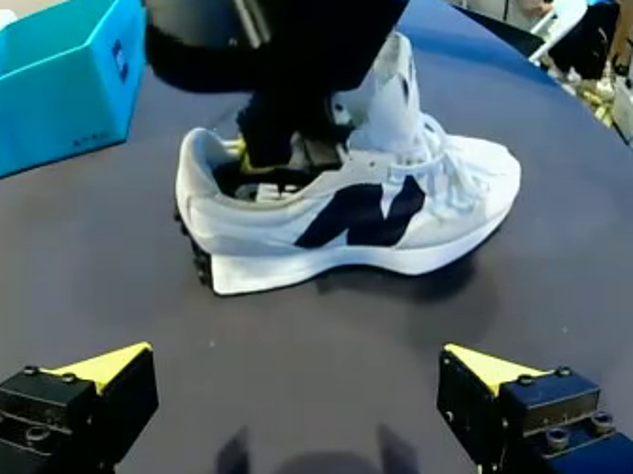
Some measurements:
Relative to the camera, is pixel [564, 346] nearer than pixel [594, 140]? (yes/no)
Yes.
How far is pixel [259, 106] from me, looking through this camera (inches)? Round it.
9 inches.
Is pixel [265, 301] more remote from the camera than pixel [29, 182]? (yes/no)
No.
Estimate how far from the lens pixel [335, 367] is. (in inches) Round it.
11 inches.
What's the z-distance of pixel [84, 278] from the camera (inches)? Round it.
13 inches.
